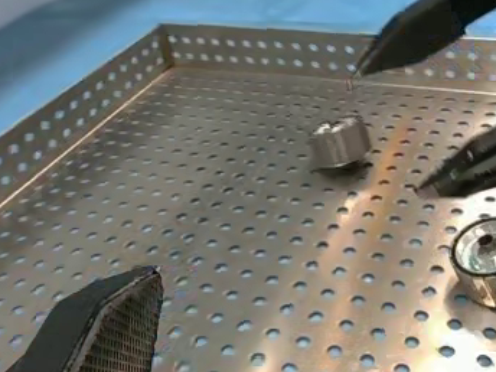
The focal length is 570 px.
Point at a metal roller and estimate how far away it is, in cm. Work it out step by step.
Position in the image: (493, 253)
Opposite edges: (492, 218), (492, 306)
Span in pixels = 306 - 218 = 88 px
Real span ≈ 4.1 cm
Depth = focal length * real span / span in pixels = 570 * 4.1 / 88 = 26.6 cm
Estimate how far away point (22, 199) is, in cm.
37.4
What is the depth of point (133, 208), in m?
0.350
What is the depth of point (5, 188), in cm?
37.1
